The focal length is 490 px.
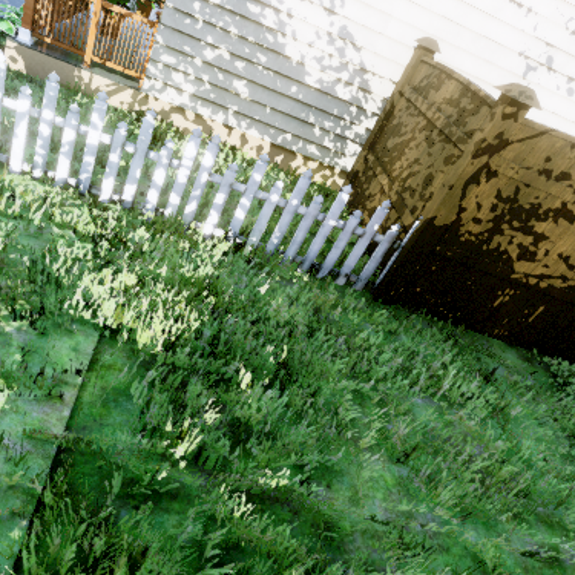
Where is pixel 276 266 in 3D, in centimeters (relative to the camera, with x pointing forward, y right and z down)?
(556, -15, -25)

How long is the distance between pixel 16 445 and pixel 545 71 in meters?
8.28

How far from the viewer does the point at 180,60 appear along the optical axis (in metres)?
6.99

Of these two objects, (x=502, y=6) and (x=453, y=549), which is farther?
(x=502, y=6)

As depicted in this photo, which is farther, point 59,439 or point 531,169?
point 531,169

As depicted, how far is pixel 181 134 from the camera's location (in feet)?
24.6

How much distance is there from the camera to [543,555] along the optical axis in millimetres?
3826

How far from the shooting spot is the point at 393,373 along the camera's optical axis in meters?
4.60

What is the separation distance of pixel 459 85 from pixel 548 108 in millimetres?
2916

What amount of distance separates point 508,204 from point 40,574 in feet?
16.8

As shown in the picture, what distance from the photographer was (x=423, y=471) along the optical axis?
3673mm

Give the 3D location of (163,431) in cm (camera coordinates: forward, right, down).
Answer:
(304, -80, 91)

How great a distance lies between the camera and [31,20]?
260 inches

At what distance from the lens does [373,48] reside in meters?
7.14

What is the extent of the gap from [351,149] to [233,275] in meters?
4.24

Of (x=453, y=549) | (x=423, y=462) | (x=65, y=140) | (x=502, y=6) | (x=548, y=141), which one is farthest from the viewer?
(x=502, y=6)

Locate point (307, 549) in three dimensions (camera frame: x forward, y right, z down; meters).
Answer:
(3.03, 0.10, 1.59)

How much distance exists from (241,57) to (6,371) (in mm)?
5776

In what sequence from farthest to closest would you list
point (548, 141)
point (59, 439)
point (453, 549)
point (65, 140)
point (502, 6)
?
point (502, 6), point (548, 141), point (65, 140), point (453, 549), point (59, 439)

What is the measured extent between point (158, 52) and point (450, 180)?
4.55m

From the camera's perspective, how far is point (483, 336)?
6325mm

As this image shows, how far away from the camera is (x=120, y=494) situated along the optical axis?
277 centimetres

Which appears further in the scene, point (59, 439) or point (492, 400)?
point (492, 400)
